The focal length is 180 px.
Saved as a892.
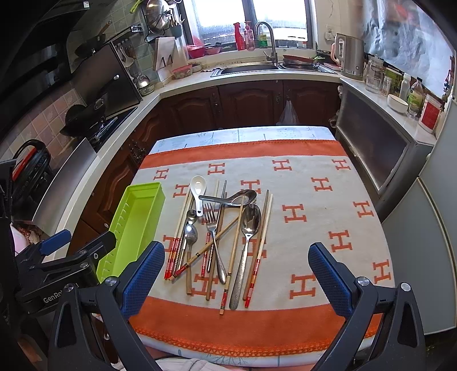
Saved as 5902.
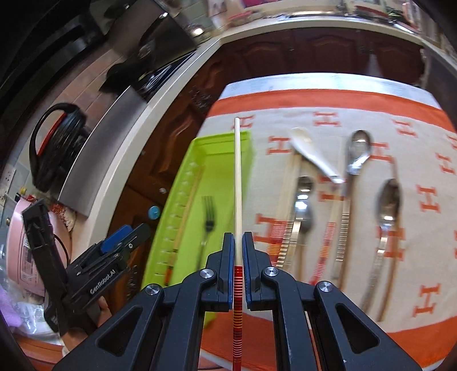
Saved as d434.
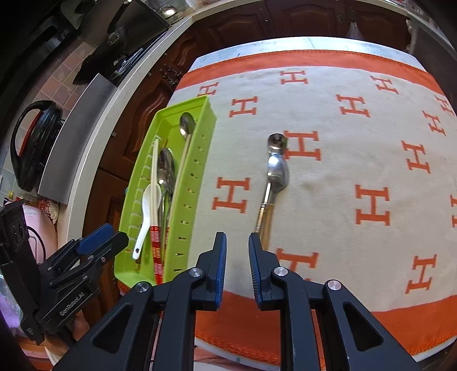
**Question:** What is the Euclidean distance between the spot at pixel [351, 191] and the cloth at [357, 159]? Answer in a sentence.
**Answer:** It comes to 4.2 cm.

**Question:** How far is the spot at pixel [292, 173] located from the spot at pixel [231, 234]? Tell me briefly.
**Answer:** Just about 10.3 cm.

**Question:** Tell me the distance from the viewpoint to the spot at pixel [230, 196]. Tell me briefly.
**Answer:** Close to 22.3 cm.

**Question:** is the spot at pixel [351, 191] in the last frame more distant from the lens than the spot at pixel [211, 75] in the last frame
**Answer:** no

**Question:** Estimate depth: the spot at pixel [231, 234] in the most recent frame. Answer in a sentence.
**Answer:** Its depth is about 20.8 cm.

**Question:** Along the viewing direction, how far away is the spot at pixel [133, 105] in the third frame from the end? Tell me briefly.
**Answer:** Close to 80.6 cm.

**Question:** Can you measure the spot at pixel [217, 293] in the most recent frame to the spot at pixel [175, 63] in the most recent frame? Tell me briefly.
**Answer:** About 74.1 cm.

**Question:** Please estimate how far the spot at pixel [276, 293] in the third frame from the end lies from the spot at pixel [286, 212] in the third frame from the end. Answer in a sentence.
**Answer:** They're about 16.9 cm apart.

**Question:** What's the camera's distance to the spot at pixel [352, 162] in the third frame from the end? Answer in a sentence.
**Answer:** That's 80.4 cm.

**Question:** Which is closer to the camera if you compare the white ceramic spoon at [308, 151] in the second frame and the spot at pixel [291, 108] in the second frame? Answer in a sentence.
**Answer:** The nearer one is the white ceramic spoon at [308, 151] in the second frame.

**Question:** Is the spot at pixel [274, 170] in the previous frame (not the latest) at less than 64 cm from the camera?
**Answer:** yes

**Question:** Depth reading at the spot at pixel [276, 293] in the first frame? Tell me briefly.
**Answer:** Roughly 26.3 cm.

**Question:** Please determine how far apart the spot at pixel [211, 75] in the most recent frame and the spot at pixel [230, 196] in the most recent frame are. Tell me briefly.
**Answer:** 30.8 cm

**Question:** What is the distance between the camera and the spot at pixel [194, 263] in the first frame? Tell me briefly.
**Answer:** Around 31.7 cm.

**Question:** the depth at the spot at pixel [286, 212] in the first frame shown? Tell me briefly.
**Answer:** 36.1 cm, roughly.

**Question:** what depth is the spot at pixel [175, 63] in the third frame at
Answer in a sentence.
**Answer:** I'd estimate 50.6 cm.

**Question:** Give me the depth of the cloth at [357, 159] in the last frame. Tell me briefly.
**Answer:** 17.4 cm or so.

